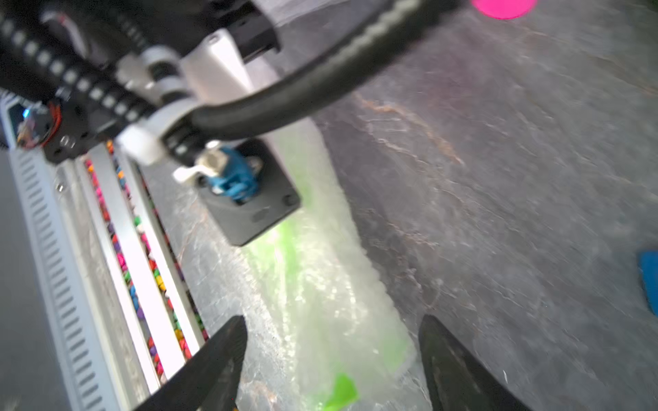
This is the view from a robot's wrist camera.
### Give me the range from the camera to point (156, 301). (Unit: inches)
9.4 inches.

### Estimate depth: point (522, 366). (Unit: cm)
19.8 centimetres.

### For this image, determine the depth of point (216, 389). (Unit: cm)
7.6 centimetres.

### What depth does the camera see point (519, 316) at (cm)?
20.5 centimetres.

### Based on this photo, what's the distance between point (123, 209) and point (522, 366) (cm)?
42.3 centimetres.

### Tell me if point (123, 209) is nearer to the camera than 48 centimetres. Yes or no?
Yes.

